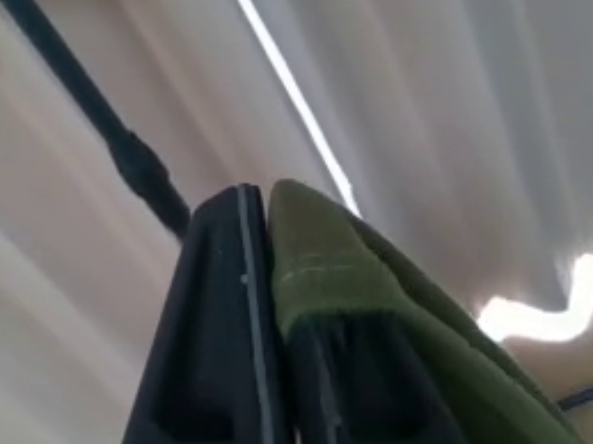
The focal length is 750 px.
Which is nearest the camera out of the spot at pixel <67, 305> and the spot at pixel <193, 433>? The spot at pixel <193, 433>.
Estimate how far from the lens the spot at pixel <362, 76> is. About 89 centimetres.
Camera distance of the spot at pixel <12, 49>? About 73 centimetres.
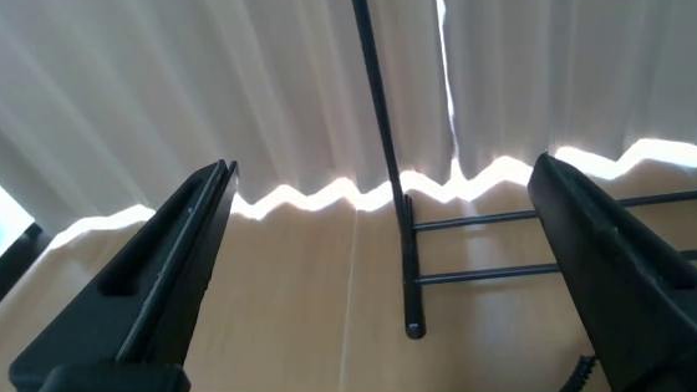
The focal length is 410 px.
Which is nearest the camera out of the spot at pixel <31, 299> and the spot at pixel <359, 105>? The spot at pixel <359, 105>.
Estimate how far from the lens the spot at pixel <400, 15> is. About 86 centimetres.
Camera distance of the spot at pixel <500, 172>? About 107 centimetres.
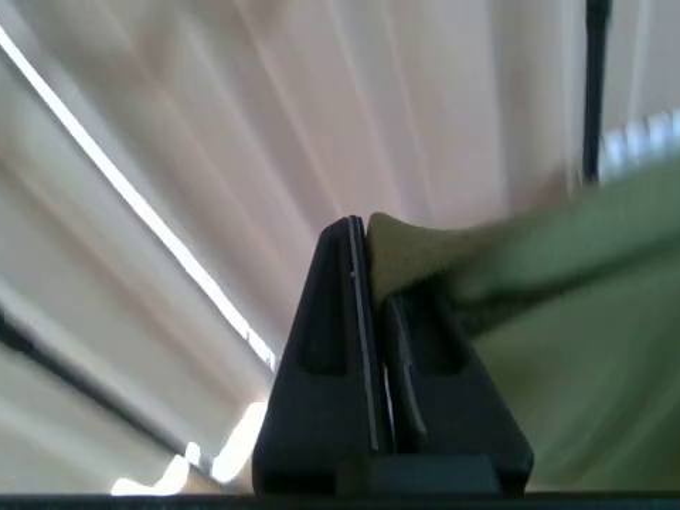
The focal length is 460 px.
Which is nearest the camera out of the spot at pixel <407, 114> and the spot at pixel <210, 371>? The spot at pixel <407, 114>.
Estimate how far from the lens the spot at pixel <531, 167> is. About 97 centimetres.
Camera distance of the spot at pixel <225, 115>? About 64 centimetres.
